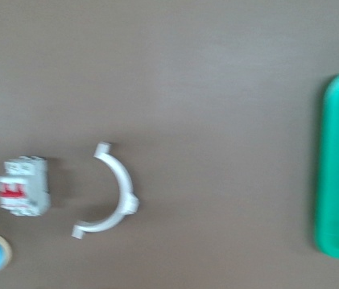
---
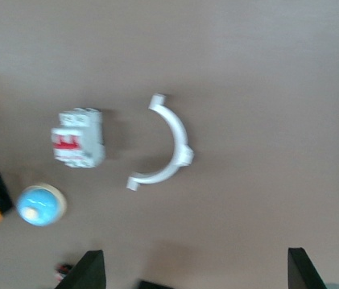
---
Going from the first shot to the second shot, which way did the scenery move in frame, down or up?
Up
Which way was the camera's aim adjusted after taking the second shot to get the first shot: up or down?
Up
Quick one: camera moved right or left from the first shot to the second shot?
Left
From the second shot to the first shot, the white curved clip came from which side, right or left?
Right
